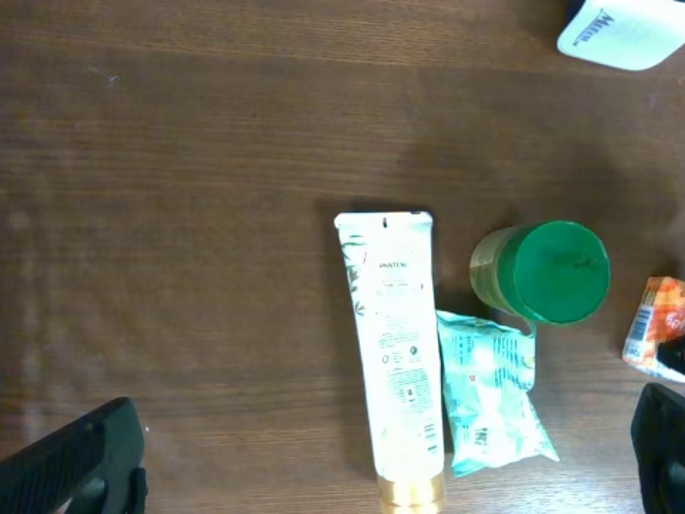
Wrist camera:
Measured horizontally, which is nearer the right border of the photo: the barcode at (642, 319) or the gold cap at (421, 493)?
The barcode
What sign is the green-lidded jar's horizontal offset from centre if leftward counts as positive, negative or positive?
Negative
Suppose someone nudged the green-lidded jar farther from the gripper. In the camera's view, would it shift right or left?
Right
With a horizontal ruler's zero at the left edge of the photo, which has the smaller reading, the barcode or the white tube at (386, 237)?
The white tube
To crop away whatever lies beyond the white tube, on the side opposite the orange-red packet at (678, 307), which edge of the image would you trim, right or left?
Left
